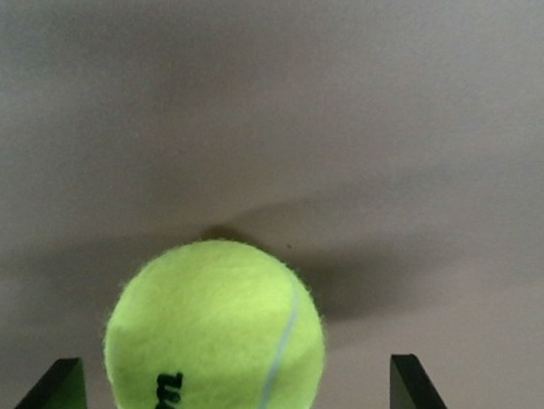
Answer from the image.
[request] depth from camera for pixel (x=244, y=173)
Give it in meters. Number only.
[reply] 0.176
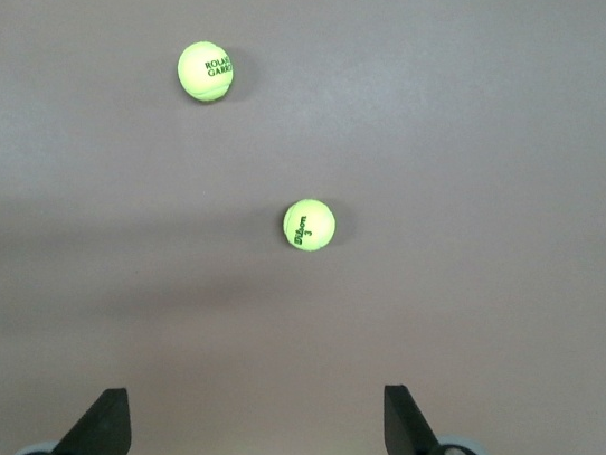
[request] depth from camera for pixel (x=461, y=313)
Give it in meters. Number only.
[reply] 0.648
